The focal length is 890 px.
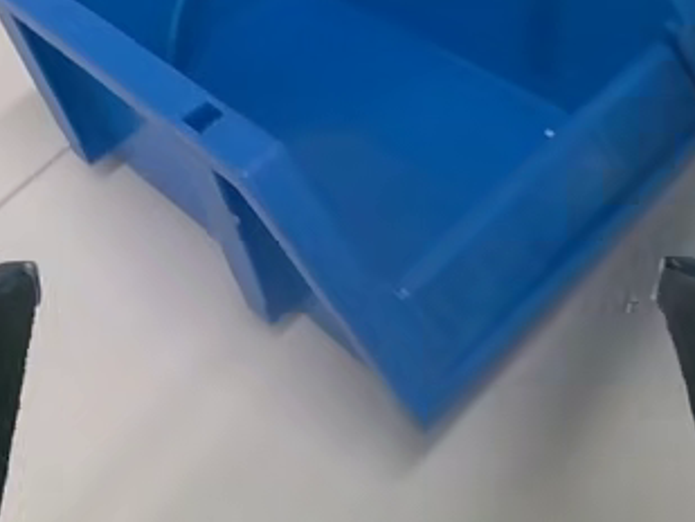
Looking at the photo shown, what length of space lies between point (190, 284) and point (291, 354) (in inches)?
1.53

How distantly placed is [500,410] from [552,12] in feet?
0.363

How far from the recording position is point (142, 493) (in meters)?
0.214

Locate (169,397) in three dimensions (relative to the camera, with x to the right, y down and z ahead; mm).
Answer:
(-46, 35, 228)

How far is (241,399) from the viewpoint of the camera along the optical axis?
0.225 m

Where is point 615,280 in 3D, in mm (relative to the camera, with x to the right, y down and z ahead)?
(67, 5, 230)

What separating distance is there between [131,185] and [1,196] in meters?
0.047

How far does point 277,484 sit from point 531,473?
0.058m

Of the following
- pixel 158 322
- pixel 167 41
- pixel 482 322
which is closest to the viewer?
pixel 482 322

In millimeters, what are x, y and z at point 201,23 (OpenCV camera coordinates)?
(-52, -84, 306)

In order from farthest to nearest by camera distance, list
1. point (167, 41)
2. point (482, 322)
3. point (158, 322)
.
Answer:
point (167, 41) > point (158, 322) > point (482, 322)

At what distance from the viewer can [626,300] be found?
22.6 cm

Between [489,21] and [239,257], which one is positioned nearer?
[239,257]

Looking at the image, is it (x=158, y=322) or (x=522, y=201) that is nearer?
(x=522, y=201)

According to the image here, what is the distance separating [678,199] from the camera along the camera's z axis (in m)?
0.240

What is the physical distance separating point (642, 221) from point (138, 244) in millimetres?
141

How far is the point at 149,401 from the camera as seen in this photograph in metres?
0.228

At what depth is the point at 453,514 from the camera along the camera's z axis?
0.202 m

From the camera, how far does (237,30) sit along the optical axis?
31.2 cm

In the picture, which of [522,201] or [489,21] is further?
[489,21]

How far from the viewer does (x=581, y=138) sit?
0.202 meters

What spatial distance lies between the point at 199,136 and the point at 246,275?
0.174ft

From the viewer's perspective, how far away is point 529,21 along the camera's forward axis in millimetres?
254
